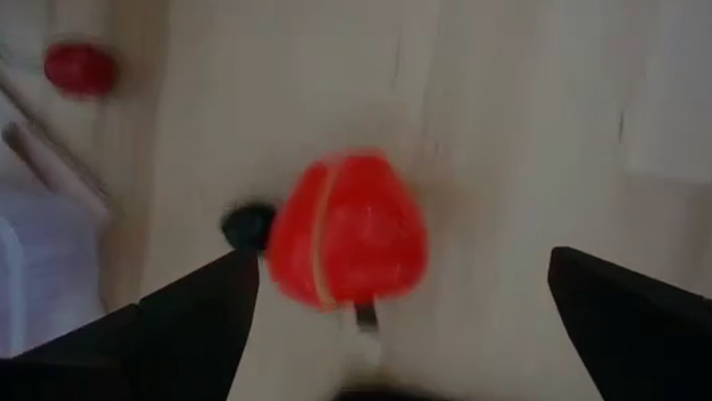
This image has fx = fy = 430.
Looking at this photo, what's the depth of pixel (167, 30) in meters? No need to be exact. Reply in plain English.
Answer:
Looking through the camera, pixel (167, 30) is about 0.17 meters away.
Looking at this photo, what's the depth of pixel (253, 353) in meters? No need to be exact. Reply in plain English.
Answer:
Looking through the camera, pixel (253, 353) is about 0.20 meters away.
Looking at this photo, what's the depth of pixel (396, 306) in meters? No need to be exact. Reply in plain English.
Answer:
Looking through the camera, pixel (396, 306) is about 0.19 meters away.
